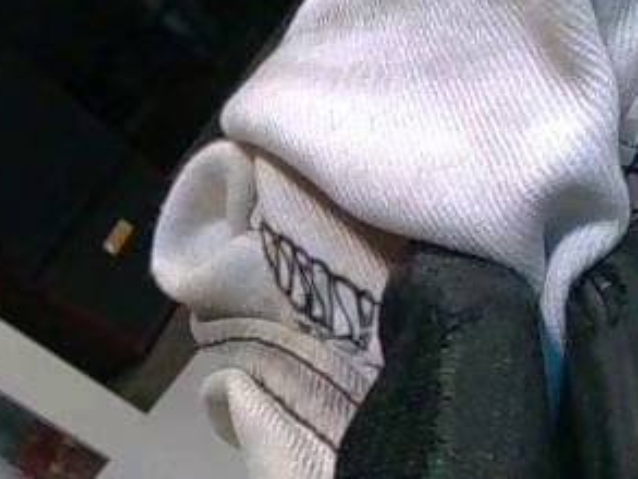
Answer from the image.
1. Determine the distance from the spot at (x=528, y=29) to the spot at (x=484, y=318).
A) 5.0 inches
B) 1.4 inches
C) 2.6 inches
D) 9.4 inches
B) 1.4 inches
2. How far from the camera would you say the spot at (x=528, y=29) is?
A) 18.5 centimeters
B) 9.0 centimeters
B) 9.0 centimeters
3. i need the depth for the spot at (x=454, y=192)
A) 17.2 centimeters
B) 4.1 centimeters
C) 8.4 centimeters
C) 8.4 centimeters
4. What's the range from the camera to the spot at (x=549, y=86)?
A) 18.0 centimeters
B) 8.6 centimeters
B) 8.6 centimeters
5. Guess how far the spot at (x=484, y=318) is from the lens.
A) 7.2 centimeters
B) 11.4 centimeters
A) 7.2 centimeters
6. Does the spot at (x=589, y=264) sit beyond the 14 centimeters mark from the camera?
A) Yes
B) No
B) No
